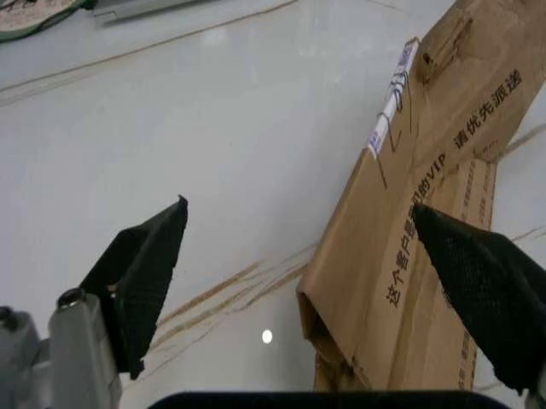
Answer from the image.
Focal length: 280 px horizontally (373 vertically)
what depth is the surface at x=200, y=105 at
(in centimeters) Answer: 29.7 cm
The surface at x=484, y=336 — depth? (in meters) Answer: 0.084 m
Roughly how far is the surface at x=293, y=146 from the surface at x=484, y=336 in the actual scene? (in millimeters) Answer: 188 mm
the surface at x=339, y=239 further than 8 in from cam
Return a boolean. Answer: false
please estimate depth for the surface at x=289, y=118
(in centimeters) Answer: 27.0 cm
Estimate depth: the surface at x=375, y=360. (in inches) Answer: 5.2 in
